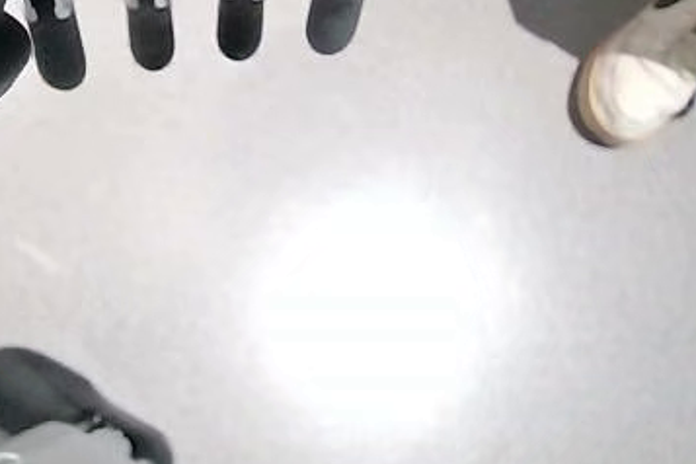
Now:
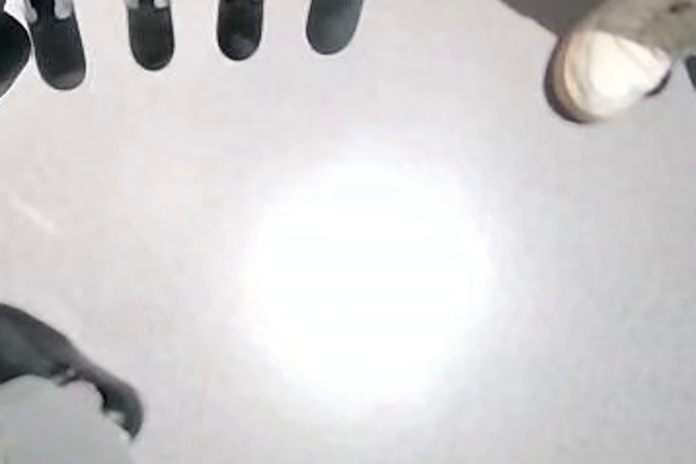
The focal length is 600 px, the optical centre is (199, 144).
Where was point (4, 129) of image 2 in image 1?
[22, 167]
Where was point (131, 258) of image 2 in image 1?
[154, 297]
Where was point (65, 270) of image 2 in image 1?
[86, 311]
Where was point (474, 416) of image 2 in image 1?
[517, 456]
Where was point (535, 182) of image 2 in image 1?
[565, 208]
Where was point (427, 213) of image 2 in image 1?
[457, 243]
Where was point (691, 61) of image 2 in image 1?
out of view
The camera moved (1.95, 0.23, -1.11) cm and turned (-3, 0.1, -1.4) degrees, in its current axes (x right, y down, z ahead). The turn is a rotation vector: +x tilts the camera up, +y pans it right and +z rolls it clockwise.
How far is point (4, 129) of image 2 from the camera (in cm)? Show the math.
Same point in image 1: (22, 167)
Lens distortion: small
With the camera's turn undone = (22, 167) rotated by (3, -0.1, 1.4) degrees = (21, 131)
Shift in x = 21 - 4 = 17 px
Pixels from centre = 21 - 199 = -178 px
Depth = (focal length × move right - pixels from centre × move ahead) / shift = (600 × 1.95 - (-178) × (-1.11)) / 17 = (1170 - 197.58) / 17 = 972.42 / 17 = 57.2 cm
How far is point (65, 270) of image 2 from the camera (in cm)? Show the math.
Same point in image 1: (86, 311)
Lens distortion: small
With the camera's turn undone = (86, 311) rotated by (3, -0.1, 1.4) degrees = (83, 275)
Shift in x = 83 - 65 = 18 px
Pixels from centre = 83 - 199 = -116 px
Depth = (focal length × move right - pixels from centre × move ahead) / shift = (600 × 1.95 - (-116) × (-1.11)) / 18 = (1170 - 128.76) / 18 = 1041.24 / 18 = 57.8 cm
